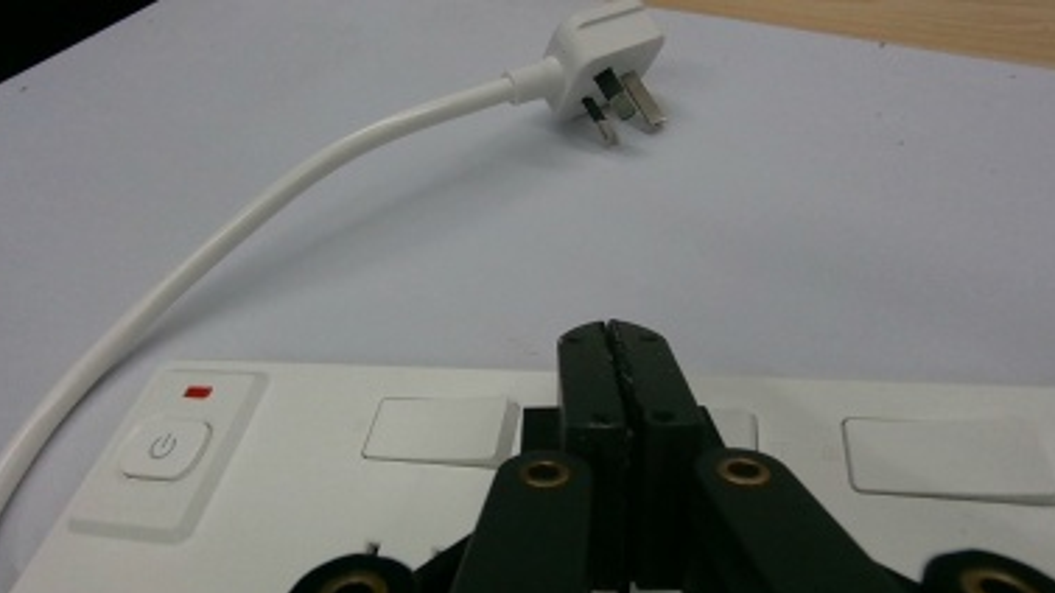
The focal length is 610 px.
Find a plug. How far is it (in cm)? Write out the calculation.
Pixel: (608, 40)
Opposite edges: (556, 116), (662, 37)
Apparent span = sqrt((662 - 556)^2 + (116 - 37)^2) = 132 px
True span ≈ 4.1 cm
Depth = focal length * true span / apparent span = 610 * 4.1 / 132 = 18.9 cm
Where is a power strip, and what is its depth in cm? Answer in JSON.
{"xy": [278, 468], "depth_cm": 11.9}
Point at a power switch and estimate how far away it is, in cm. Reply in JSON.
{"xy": [166, 440], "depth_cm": 12.6}
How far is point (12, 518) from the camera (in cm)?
15.2
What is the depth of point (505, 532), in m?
0.060
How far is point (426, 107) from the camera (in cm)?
18.2
